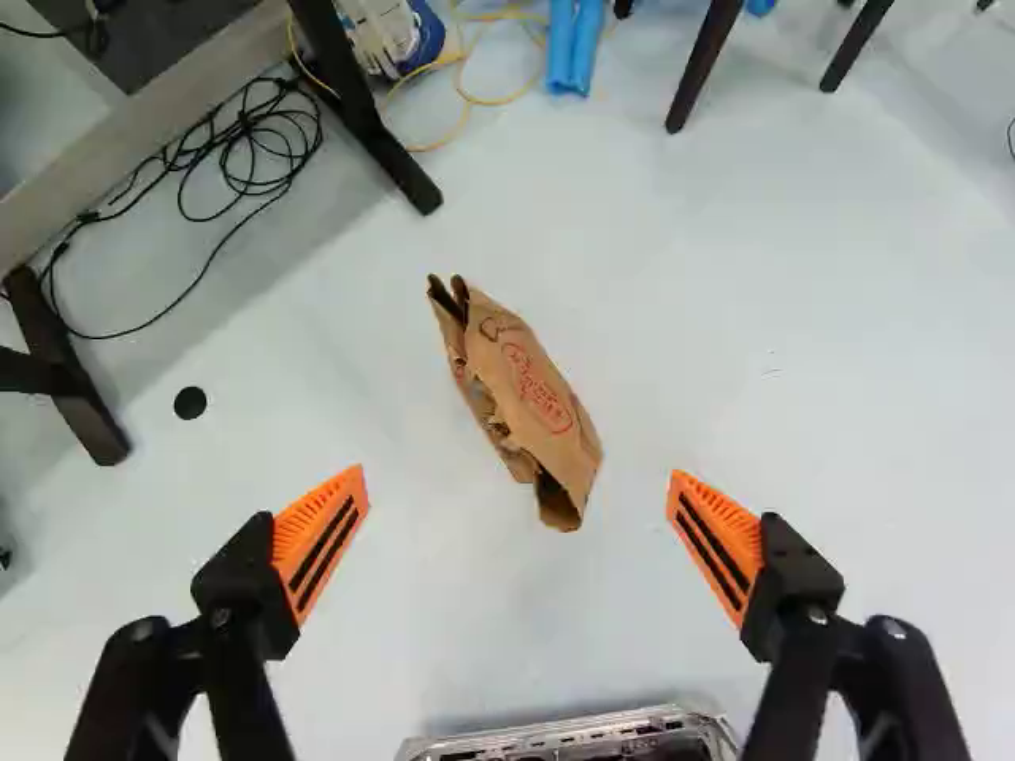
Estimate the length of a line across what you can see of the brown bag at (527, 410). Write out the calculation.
Physical span ≈ 33.1 cm
Edge pixels: (453, 294), (586, 501)
Apparent span = sqrt((586 - 453)^2 + (501 - 294)^2) = 246 px
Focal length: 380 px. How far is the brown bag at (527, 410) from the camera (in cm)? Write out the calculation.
Distance = focal length * physical span / apparent span = 380 * 33.1 / 246 = 51.1 cm
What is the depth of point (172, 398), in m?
0.82
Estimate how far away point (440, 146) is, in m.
0.92
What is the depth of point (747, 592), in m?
0.12
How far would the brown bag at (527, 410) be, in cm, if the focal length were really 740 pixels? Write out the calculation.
Distance = focal length * physical span / apparent span = 740 * 33.1 / 246 = 99.6 cm
